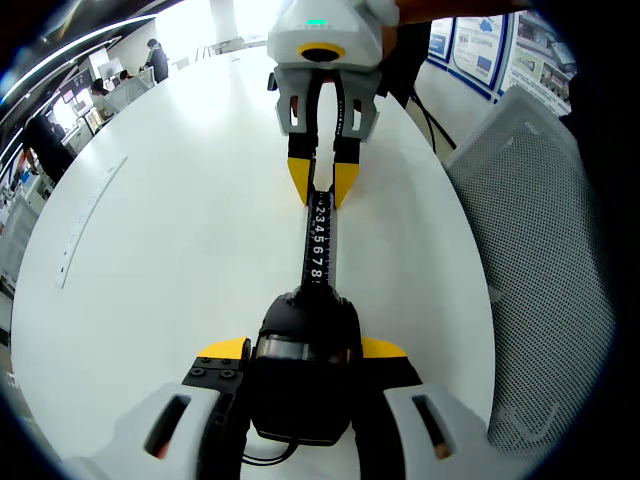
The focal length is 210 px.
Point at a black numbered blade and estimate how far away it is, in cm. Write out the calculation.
Position in the image: (318, 267)
Edges: (307, 237), (336, 239)
Span in pixels = sqrt((336 - 307)^2 + (239 - 237)^2) = 29 px
Physical span: about 2.4 cm
Depth = focal length * physical span / span in pixels = 210 * 2.4 / 29 = 17.4 cm
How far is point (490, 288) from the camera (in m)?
0.168
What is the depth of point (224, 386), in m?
0.061
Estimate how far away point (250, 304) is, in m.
0.155
